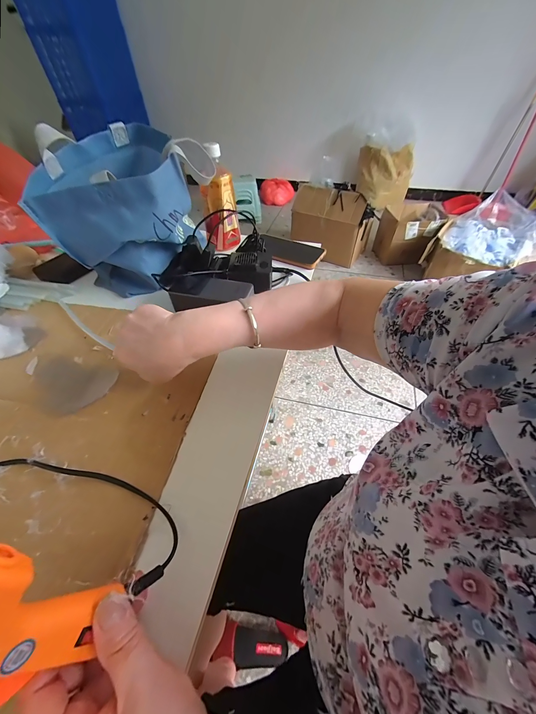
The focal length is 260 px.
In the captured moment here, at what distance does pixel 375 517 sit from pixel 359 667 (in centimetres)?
9.7

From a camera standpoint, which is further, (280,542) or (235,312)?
(280,542)

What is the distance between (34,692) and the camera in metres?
0.14

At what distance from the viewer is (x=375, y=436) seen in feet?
3.68

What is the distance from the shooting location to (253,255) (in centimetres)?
46.1

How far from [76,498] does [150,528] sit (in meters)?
0.08

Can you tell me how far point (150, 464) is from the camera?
283 mm

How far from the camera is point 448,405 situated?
18.8 centimetres

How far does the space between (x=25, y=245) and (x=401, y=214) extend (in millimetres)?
2317

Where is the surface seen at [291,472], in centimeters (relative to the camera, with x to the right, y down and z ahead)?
(9.4, 45.6, 102.9)

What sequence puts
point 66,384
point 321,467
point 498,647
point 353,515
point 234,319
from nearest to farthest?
point 498,647
point 353,515
point 234,319
point 66,384
point 321,467

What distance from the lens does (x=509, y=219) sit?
5.610 ft

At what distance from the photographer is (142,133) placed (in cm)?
45.0

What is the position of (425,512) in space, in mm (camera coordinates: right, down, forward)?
(103, 102, 172)

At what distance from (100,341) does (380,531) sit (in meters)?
0.43

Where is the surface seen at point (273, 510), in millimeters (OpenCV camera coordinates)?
(11, 294, 502)

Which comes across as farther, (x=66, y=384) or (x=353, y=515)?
(x=66, y=384)

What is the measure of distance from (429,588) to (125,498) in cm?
26.4

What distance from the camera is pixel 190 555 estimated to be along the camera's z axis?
0.30 m

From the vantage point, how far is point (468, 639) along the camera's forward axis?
0.16m

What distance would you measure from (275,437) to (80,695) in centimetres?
99.5

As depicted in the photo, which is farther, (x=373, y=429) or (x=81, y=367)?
(x=373, y=429)

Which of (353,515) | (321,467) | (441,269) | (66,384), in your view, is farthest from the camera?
(441,269)
